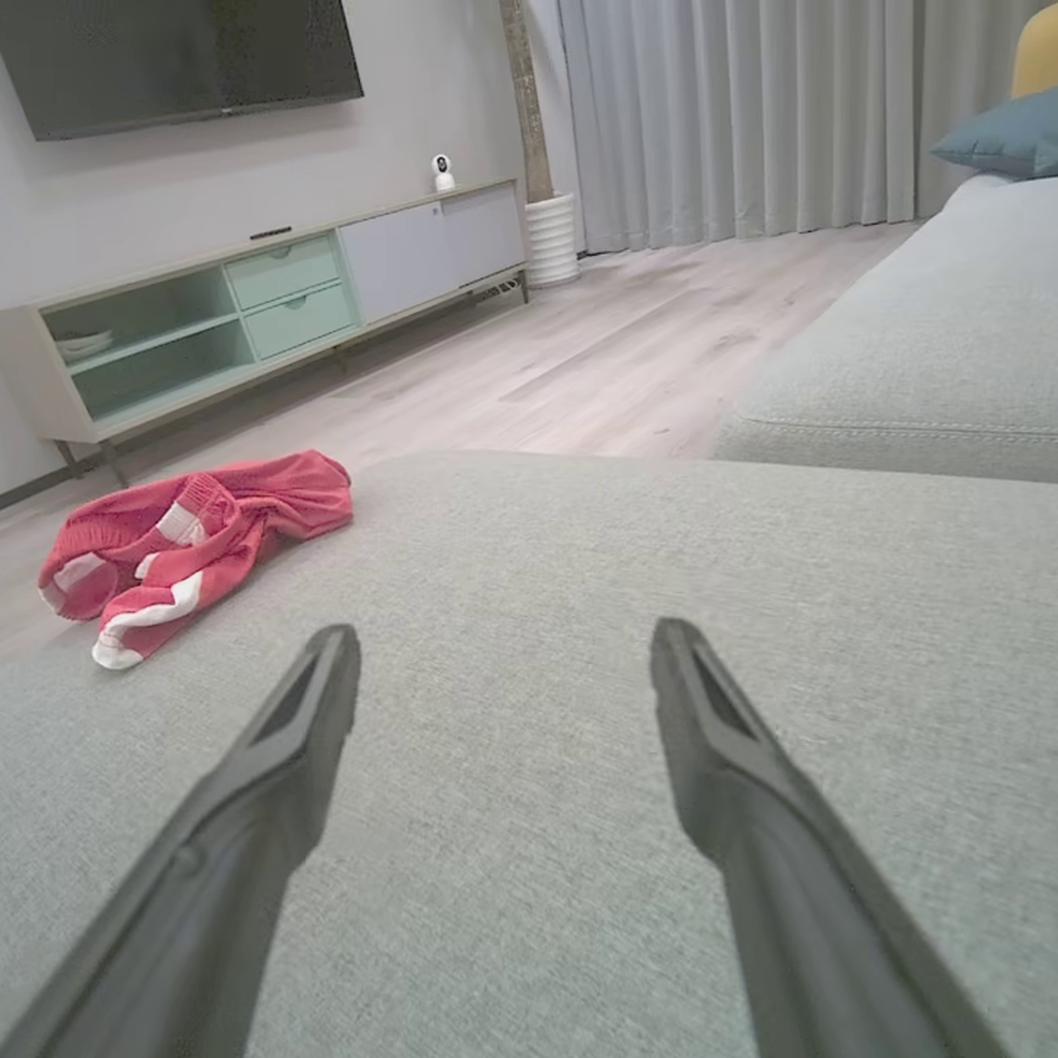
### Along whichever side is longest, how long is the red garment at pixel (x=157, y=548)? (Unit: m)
That's around 0.185 m.

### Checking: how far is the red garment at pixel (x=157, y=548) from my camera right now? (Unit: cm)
Close to 41.3 cm.

